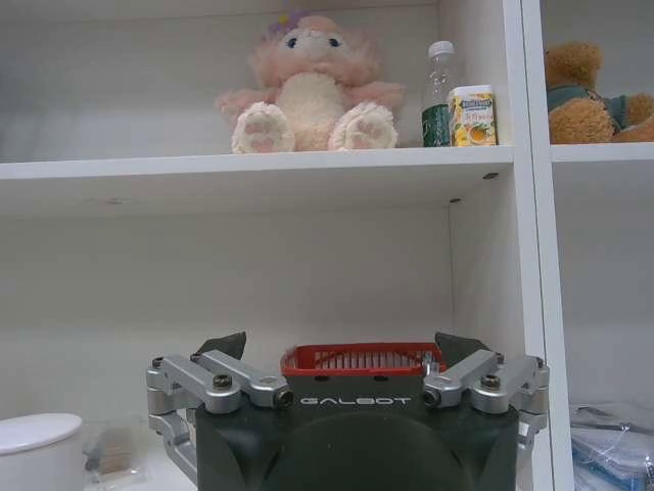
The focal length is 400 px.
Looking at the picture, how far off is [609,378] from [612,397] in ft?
0.091

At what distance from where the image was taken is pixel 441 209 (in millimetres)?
636

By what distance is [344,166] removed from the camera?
40.4 cm

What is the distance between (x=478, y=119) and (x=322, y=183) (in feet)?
0.612

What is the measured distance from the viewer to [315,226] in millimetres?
638

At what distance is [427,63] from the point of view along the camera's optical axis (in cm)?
65.4

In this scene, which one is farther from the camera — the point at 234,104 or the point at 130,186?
the point at 234,104

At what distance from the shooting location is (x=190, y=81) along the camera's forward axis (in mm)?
668

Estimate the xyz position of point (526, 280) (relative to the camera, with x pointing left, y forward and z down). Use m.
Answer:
(-0.201, 0.391, 0.032)

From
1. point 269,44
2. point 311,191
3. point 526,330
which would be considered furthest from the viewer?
point 269,44

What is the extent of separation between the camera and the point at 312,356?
0.603 m

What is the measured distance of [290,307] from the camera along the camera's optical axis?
2.062 ft

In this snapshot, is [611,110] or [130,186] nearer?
[130,186]

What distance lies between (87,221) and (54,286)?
0.388 feet

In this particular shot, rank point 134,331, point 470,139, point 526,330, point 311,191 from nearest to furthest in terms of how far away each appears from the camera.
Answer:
point 526,330 → point 470,139 → point 311,191 → point 134,331

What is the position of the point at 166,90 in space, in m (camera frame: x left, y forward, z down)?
(0.262, 0.668, -0.265)

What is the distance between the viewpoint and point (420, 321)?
2.041 feet

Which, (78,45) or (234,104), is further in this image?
(78,45)

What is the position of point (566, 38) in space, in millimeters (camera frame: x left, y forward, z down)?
(-402, 651, -345)

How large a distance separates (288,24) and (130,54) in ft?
0.973

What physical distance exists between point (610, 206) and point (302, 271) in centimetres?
49.8

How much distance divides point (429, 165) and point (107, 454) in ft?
1.615

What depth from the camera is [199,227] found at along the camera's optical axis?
64.3 centimetres
